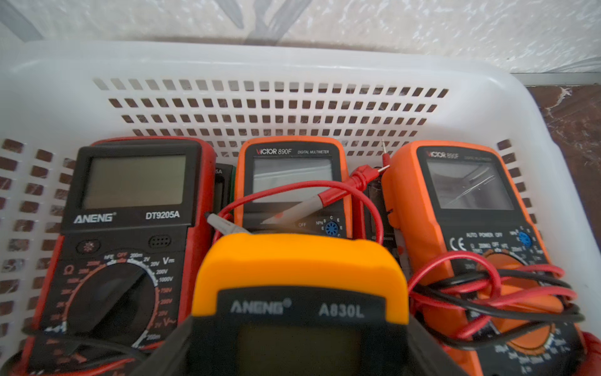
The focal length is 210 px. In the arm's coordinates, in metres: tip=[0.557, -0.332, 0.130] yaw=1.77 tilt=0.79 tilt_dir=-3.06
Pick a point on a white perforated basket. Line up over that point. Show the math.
White perforated basket: at (80, 93)
Going straight down, the gripper lands at: (299, 305)
Gap right in the picture ≈ -0.138 m
Gap up in the picture ≈ 0.114 m
Picture right, in the arm's axes = (cos(yaw), sin(yaw)) = (cos(1.77), sin(1.77)) = (-0.198, 0.980)
Picture up, in the arm's axes = (-sin(yaw), cos(yaw)) = (-0.980, -0.198)
Move = gap right × picture right + gap up × picture up = -0.138 × (-0.198, 0.980) + 0.114 × (-0.980, -0.198) = (-0.084, -0.158) m
Target = tip + move = (0.557, -0.332) + (-0.084, -0.158) = (0.473, -0.490) m
Length of the move = √((-0.084)² + (-0.158)²) = 0.179 m
Lined up before moving (within 0.02 m)? 0.179 ≥ 0.02, so no
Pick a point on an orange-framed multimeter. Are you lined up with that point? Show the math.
Orange-framed multimeter: at (455, 206)
Going straight down, the gripper lands at: (299, 305)
Gap right in the picture ≈ 0.096 m
Gap up in the picture ≈ 0.047 m
Picture right, in the arm's axes = (cos(yaw), sin(yaw)) = (cos(1.77), sin(1.77)) = (-0.198, 0.980)
Picture up, in the arm's axes = (-sin(yaw), cos(yaw)) = (-0.980, -0.198)
Move = gap right × picture right + gap up × picture up = 0.096 × (-0.198, 0.980) + 0.047 × (-0.980, -0.198) = (-0.065, 0.085) m
Target = tip + move = (0.557, -0.332) + (-0.065, 0.085) = (0.492, -0.247) m
Length of the move = √((-0.065)² + 0.085²) = 0.107 m
Lined up (within 0.02 m)? 0.107 ≥ 0.02, so no
